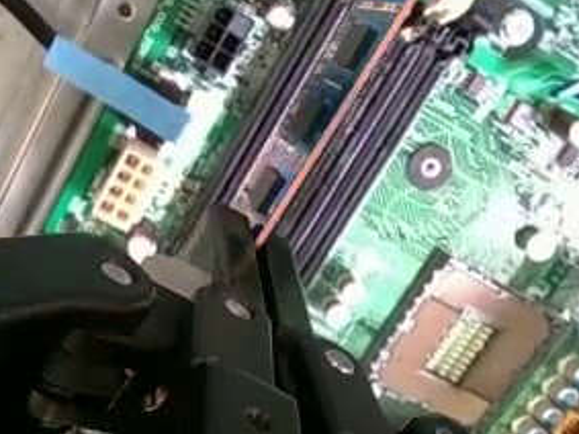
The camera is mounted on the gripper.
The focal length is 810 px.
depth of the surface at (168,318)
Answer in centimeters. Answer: Somewhere near 11.5 cm.
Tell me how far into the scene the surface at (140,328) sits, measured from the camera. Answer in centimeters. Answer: 11.0 cm.
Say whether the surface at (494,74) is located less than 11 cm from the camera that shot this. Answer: No
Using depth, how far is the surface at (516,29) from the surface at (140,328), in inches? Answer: My estimate is 5.4 in.
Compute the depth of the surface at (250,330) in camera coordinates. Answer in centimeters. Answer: Around 11.8 cm.
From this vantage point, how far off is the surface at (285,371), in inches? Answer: Somewhere near 4.8 in.
